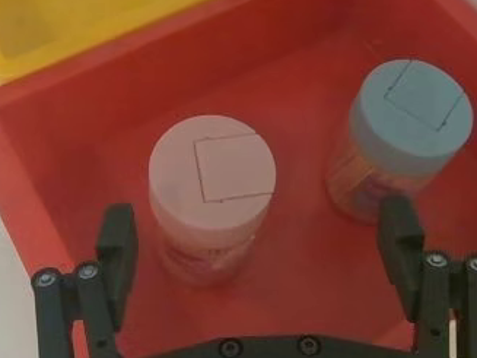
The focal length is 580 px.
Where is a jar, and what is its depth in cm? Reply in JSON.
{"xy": [409, 124], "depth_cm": 23.8}
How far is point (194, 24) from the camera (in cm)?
27.8
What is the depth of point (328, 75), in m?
0.346
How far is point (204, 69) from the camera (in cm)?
31.2
